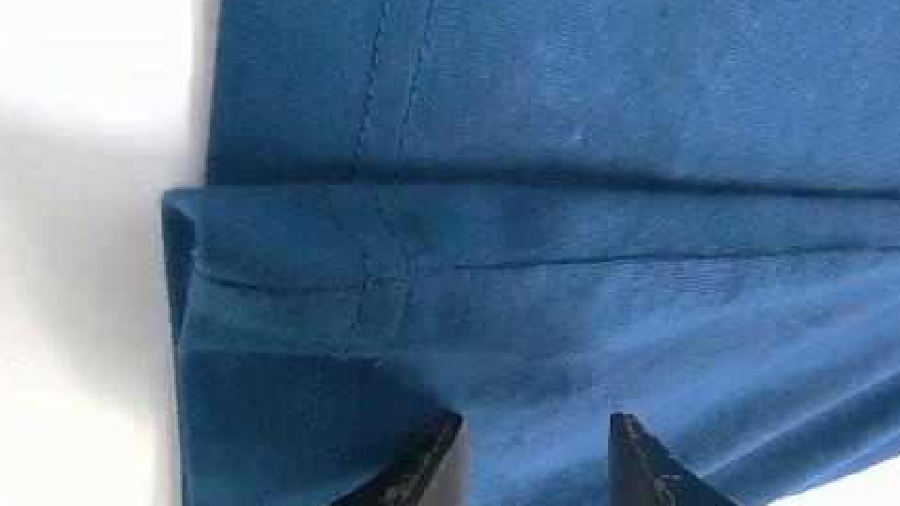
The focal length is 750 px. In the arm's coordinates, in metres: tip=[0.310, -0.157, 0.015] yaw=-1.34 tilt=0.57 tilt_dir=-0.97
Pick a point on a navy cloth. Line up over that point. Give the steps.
Navy cloth: at (690, 155)
Where the gripper would land: (514, 415)
Gap right in the picture ≈ 0.040 m
Gap up in the picture ≈ 0.047 m
Picture right, in the arm's axes = (cos(yaw), sin(yaw)) = (cos(-1.34), sin(-1.34)) = (0.229, -0.973)
Picture up, in the arm's axes = (-sin(yaw), cos(yaw)) = (0.973, 0.229)
Move = gap right * picture right + gap up * picture up = 0.040 * (0.229, -0.973) + 0.047 * (0.973, 0.229) = (0.055, -0.028) m
Goal = tip + move = (0.310, -0.157) + (0.055, -0.028) = (0.365, -0.185) m
Length of the move = sqrt(0.055^2 + (-0.028)^2) = 0.062 m
Lined up already (within 0.02 m)? 0.062 >= 0.02, so no
